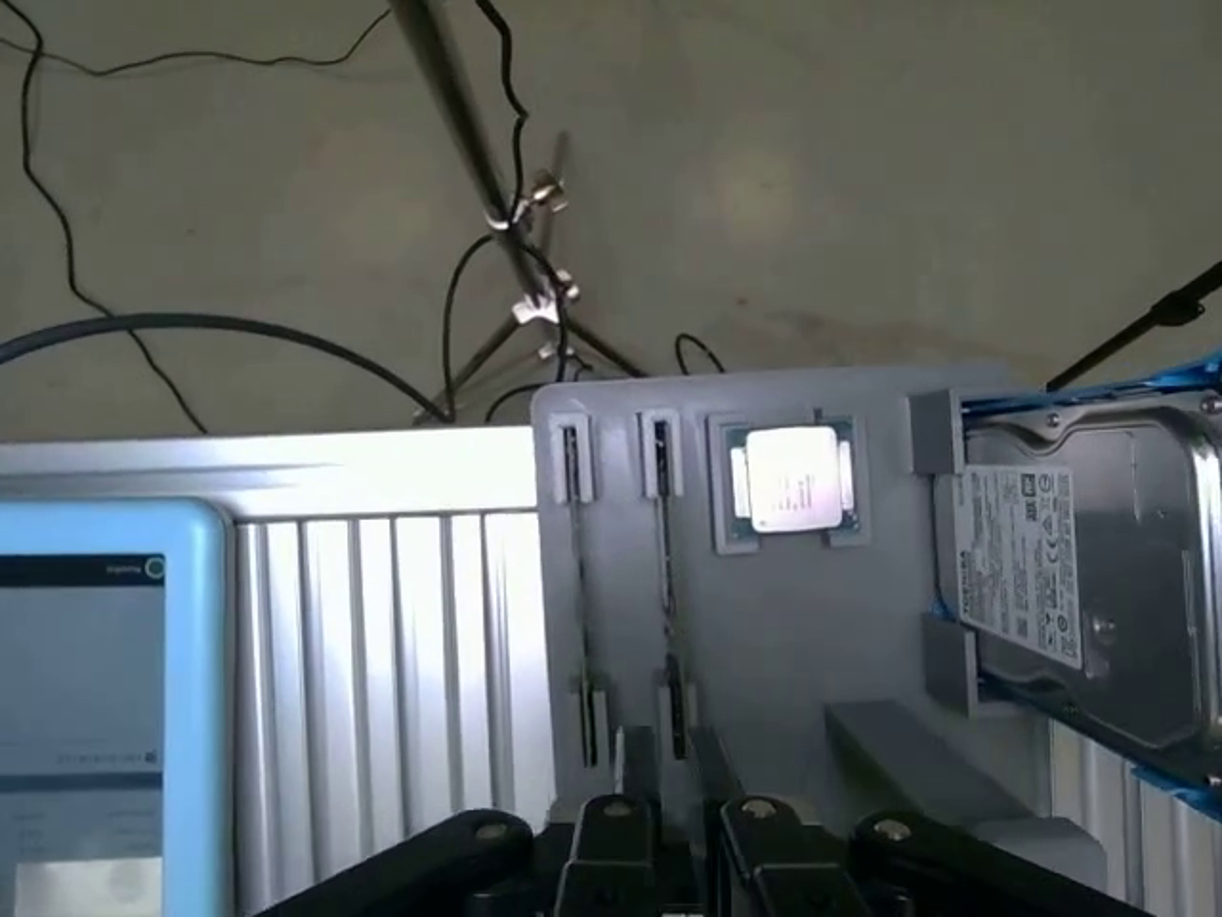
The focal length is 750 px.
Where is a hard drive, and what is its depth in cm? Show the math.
Position in the image: (1079, 520)
Endpoints: (1078, 405), (1078, 728)
Span in the image = 728 - 405 = 323 px
True span: about 10.0 cm
Depth = focal length * true span / span in the image = 750 * 10.0 / 323 = 23.2 cm
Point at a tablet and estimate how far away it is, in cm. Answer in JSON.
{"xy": [117, 583], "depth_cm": 29.2}
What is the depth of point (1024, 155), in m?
1.194
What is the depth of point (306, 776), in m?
0.323
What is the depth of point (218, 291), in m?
1.172
